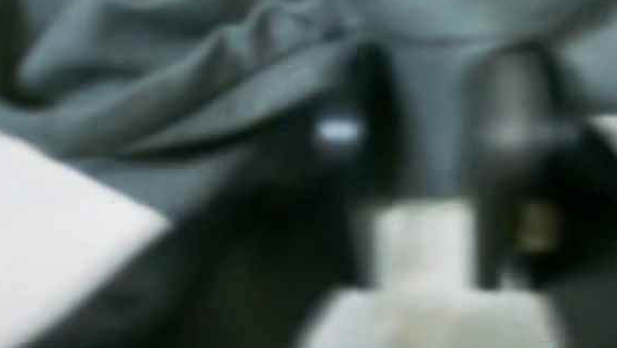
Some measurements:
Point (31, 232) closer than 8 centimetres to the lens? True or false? False
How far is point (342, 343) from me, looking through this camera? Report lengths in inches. Its depth is about 5.5 inches.
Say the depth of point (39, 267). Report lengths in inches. Approximately 4.7 inches.
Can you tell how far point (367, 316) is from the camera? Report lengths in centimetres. Approximately 13.9 centimetres.
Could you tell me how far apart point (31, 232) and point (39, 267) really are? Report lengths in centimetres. 0.7 centimetres or so.
